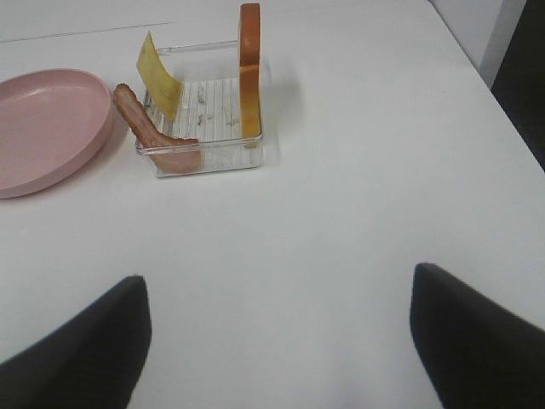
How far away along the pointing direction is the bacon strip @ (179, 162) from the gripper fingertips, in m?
0.341
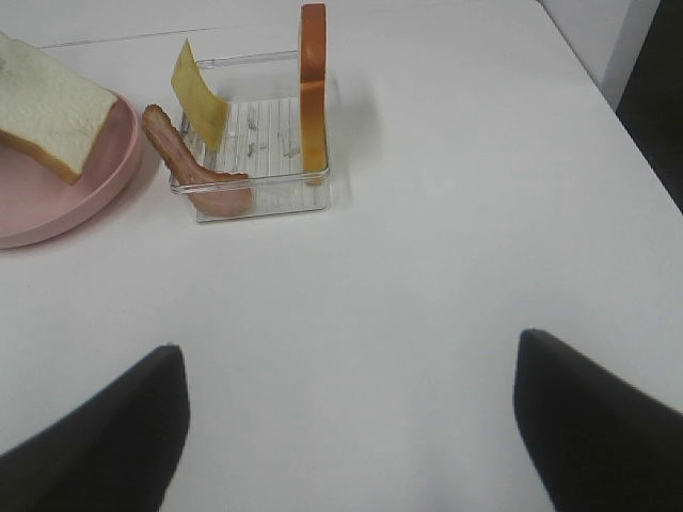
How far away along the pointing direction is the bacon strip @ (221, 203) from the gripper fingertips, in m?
0.341
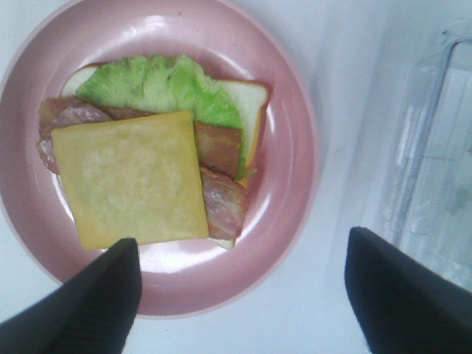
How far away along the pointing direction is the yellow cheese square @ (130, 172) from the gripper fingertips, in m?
0.116
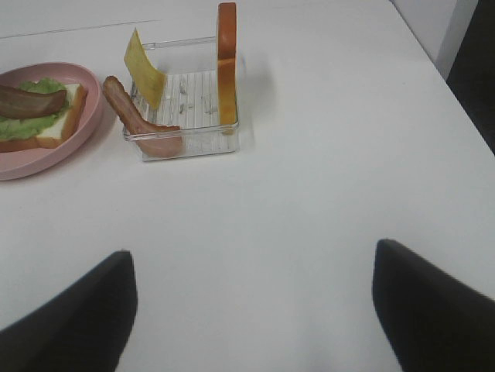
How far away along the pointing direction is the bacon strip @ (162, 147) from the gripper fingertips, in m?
0.341
